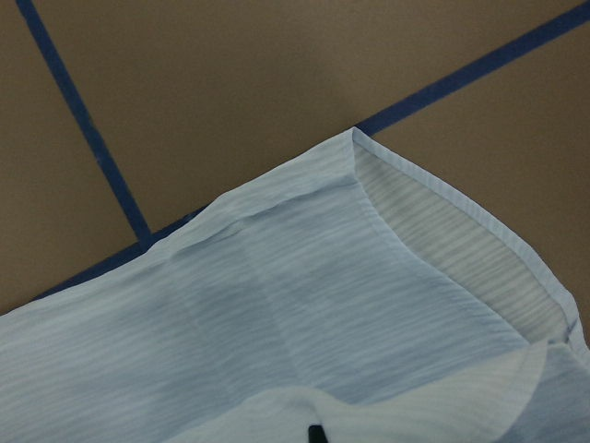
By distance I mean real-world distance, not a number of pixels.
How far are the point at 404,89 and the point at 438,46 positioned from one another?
2.9 centimetres

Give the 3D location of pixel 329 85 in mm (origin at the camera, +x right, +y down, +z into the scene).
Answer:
(19, -77, 243)

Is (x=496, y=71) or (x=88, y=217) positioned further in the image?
(x=88, y=217)

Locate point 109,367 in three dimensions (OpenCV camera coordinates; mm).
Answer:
(-115, 91, 262)

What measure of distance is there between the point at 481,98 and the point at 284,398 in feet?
0.648

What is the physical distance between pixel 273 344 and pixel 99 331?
0.355ft

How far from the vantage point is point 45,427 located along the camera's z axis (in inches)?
10.60

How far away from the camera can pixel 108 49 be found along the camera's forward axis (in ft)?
0.854

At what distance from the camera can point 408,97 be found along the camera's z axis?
0.238 meters

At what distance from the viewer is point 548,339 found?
22.7 cm

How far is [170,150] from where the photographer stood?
257 millimetres

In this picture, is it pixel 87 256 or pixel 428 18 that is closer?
pixel 428 18

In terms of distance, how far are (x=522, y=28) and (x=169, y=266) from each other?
0.783ft

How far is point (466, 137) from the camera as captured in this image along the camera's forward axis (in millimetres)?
235

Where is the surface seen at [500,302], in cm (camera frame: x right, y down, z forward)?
(11.3, 4.5, 23.6)

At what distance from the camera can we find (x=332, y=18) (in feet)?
0.793

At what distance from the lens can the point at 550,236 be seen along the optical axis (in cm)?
23.2

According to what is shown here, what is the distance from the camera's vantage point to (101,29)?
0.854 ft

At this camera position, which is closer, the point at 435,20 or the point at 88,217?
the point at 435,20

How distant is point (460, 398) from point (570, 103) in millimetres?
164
